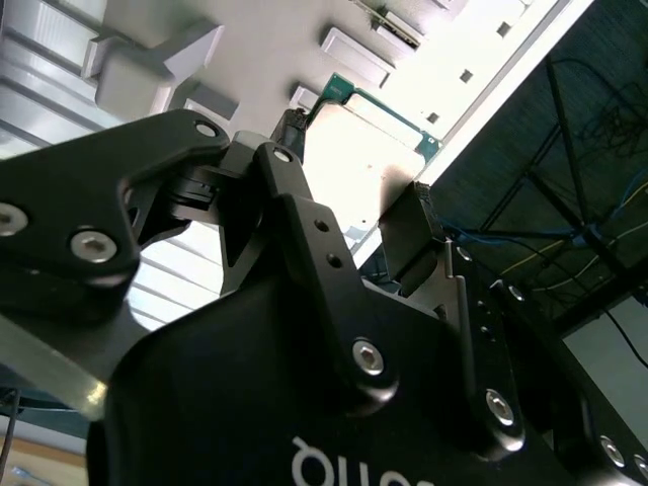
(1) Judging by depth only, is the point at column 323, row 61 nearer to the viewer than the point at column 329, row 176?
A. Yes
B. No
Solution: B.
(2) Which of the two, the point at column 400, row 186 or the point at column 534, row 463, is further from the camera?
A. the point at column 400, row 186
B. the point at column 534, row 463
Solution: A.
(3) How far from the camera would you say the point at column 89, row 194 is?
A. 44 millimetres
B. 28 millimetres
C. 17 millimetres
D. 70 millimetres
Solution: D.
(4) dist the point at column 329, row 176 to the point at column 534, row 463?
A. 161 millimetres
B. 106 millimetres
Solution: B.
(5) What's the distance from my viewpoint to the point at column 365, row 312?
A. 76 millimetres
B. 141 millimetres
Solution: A.
